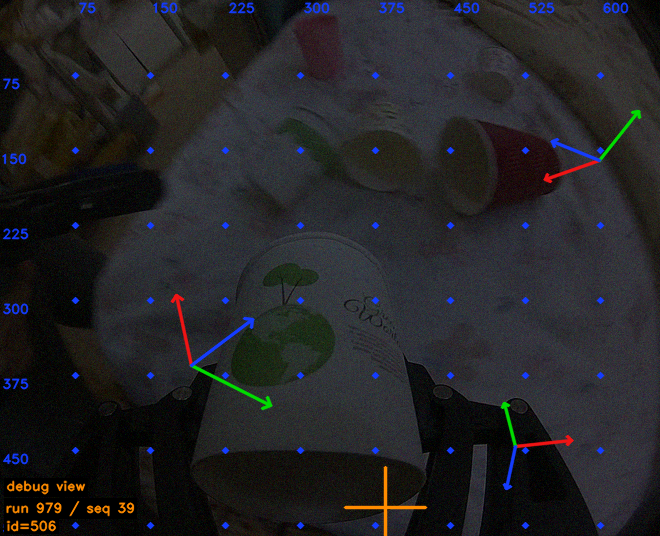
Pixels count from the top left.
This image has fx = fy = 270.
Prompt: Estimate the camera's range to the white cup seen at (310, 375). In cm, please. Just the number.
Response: 6.0

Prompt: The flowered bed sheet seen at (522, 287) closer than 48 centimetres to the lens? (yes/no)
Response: Yes.

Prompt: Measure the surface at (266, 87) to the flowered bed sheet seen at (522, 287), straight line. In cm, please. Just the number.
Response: 40.6

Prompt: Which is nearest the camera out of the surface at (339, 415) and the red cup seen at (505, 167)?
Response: surface at (339, 415)

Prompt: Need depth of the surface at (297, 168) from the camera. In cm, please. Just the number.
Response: 21.9

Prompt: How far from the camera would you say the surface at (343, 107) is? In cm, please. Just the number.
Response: 30.0

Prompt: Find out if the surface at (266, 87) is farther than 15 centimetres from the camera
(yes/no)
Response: Yes.

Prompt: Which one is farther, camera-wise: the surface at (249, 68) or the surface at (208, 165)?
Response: surface at (249, 68)

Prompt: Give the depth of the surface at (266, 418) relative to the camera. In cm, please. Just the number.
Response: 5.1

